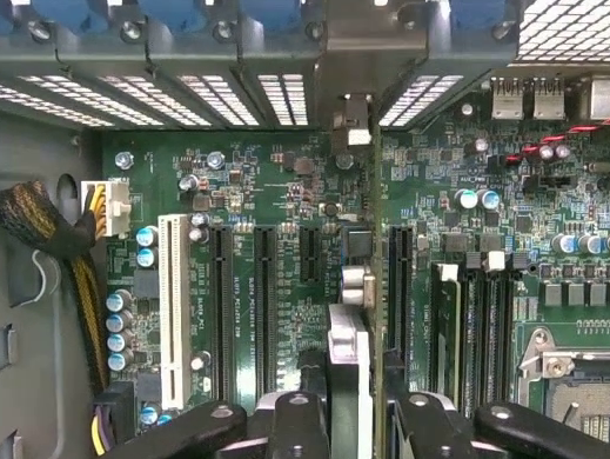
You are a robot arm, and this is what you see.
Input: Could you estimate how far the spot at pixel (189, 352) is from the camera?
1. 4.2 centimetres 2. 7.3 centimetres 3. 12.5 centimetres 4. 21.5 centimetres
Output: 4.
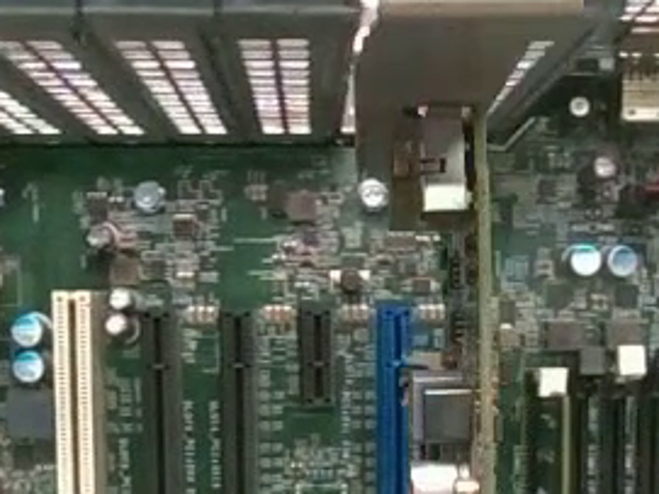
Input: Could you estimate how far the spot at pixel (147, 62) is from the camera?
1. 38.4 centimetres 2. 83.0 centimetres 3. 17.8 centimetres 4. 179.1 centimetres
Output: 3.
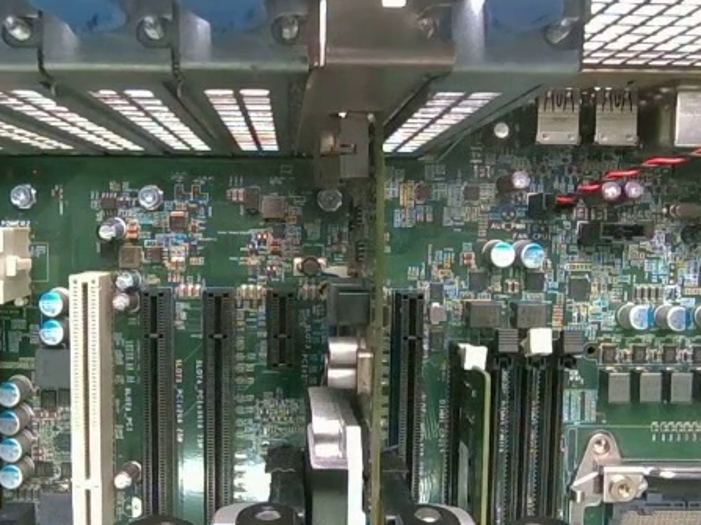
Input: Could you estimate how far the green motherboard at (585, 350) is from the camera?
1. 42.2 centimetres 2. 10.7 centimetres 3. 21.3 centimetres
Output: 3.
